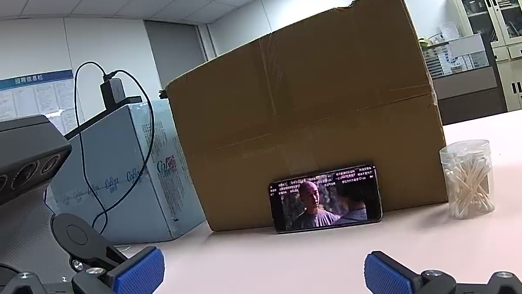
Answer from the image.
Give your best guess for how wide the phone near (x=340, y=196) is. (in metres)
Just about 0.075 metres.
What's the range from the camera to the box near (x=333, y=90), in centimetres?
About 40.6 centimetres from the camera.
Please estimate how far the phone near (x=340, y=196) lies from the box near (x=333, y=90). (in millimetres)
Just about 139 millimetres.
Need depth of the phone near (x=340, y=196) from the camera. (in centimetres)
Close to 42.1 centimetres.
